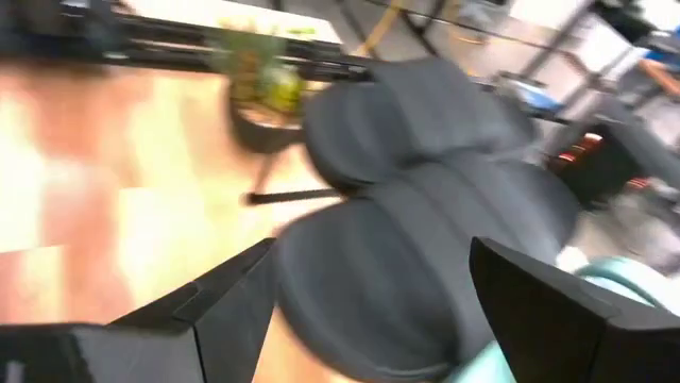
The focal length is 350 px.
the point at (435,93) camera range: 21.7 cm.
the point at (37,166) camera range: 28.6 cm.
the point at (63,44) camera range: 34.6 cm.
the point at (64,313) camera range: 23.8 cm.
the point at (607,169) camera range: 230.6 cm.
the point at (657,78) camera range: 233.2 cm.
